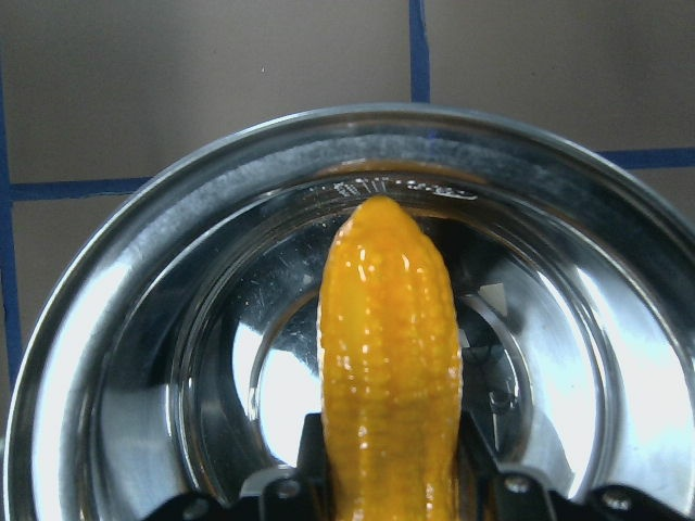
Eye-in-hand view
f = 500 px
**What's the distance between the spot at <242, 58> and the spot at <289, 17>, in centimeters? A rough figure will do.**
3

**Could you tell me how far apart the spot at <557, 268> and the spot at <101, 333> really are, in centimeters? A rough figure will do.**
17

**Give the depth of the spot at <338, 502> relative to the camera. I need it in centimeters. A rough figure will do.**
13

**How far away from the viewer does the spot at <627, 291> sit, in centimeters? A rough figure will do.**
17

**What's the distance between the spot at <627, 291> and the spot at <227, 272>, in centimeters? A rough figure will do.**
15

**From the camera's point of view, which is nearer: the spot at <289, 17> or the spot at <557, 268>?**
spot at <557, 268>

**What's the z-distance of the spot at <101, 333> from the camera, in centimeters? A rough figure will do.**
16

